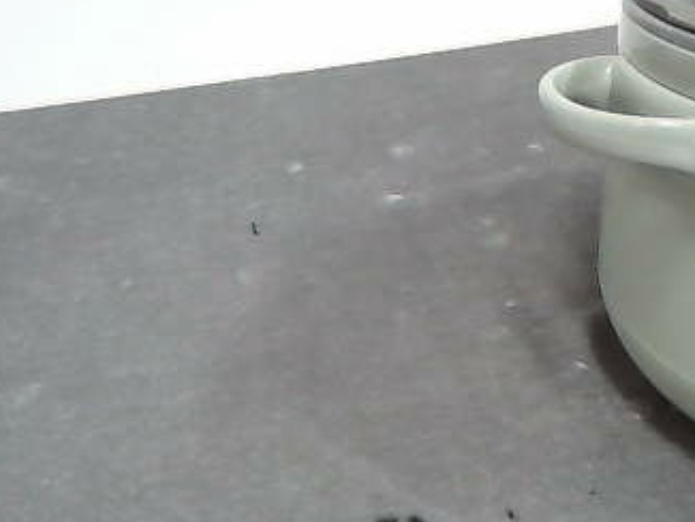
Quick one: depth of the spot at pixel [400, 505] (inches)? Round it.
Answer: 12 inches from the camera.
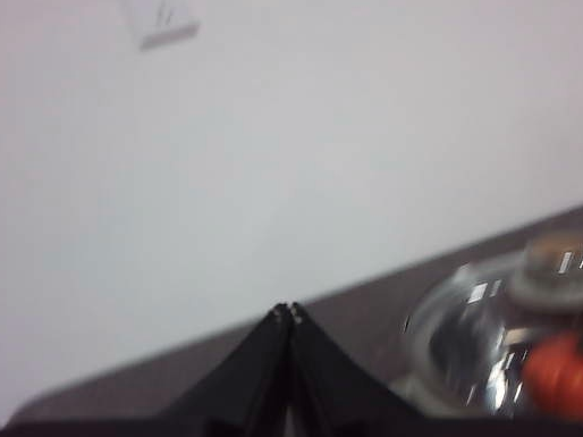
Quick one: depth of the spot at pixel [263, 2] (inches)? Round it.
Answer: 30 inches from the camera.
